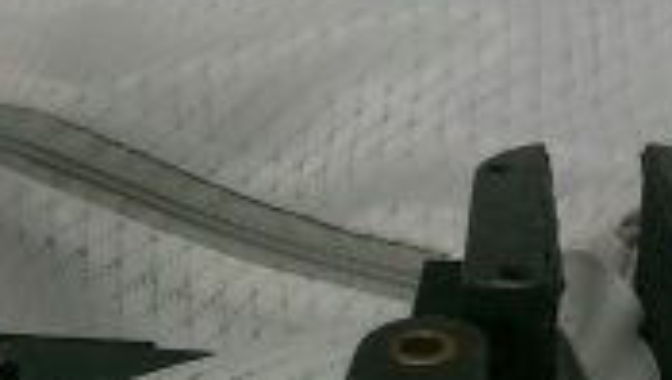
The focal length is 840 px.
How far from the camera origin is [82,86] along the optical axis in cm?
21.2

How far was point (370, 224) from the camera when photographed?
6.46 inches

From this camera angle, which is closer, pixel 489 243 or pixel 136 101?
pixel 489 243

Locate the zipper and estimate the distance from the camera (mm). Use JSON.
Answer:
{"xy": [97, 170], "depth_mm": 192}

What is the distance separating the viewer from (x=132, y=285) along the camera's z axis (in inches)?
6.99

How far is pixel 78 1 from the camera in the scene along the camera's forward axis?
0.775 feet

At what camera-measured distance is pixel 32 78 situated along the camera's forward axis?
0.223m

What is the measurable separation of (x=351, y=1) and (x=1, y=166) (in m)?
0.086

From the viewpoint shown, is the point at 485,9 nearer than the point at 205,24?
Yes

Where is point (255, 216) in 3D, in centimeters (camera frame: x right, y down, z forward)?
(-1.5, 0.5, 17.4)

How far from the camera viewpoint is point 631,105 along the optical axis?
15.8cm

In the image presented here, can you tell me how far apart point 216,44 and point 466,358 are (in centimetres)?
14.9

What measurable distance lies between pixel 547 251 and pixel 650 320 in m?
0.018

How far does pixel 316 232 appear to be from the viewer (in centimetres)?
16.8

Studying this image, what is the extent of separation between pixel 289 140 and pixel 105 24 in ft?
0.241

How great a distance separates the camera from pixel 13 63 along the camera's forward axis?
9.04 inches

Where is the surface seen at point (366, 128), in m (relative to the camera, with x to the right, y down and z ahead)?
(0.007, -0.013, 0.175)

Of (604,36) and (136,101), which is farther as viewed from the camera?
(136,101)
